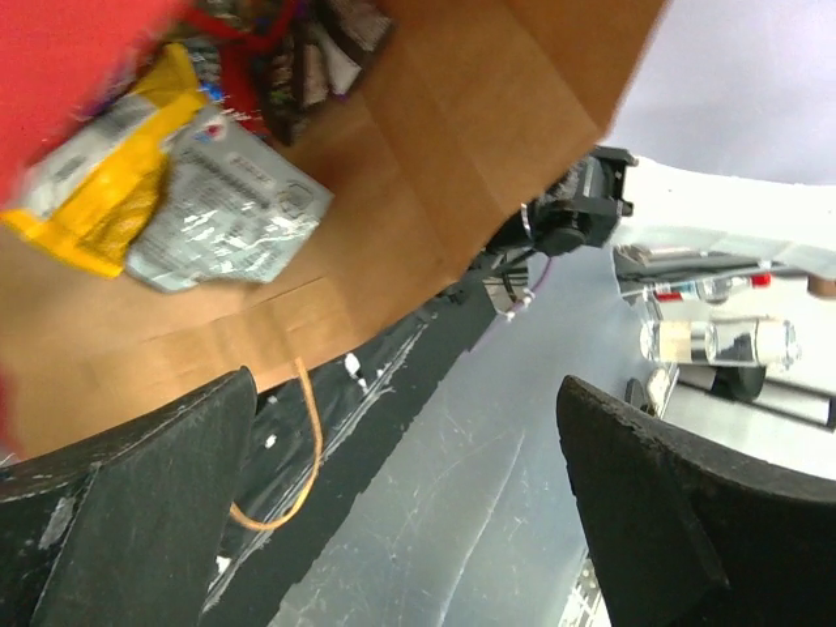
**Question:** Can you estimate how far the silver-grey packet at pixel 229,217 is from the yellow packet at pixel 92,183? Tell me briefly.
**Answer:** Somewhere around 68 mm.

**Question:** How wide is the silver-grey packet at pixel 229,217, so I know how far to open the claw? Tell me briefly.
**Answer:** Something like 76 mm.

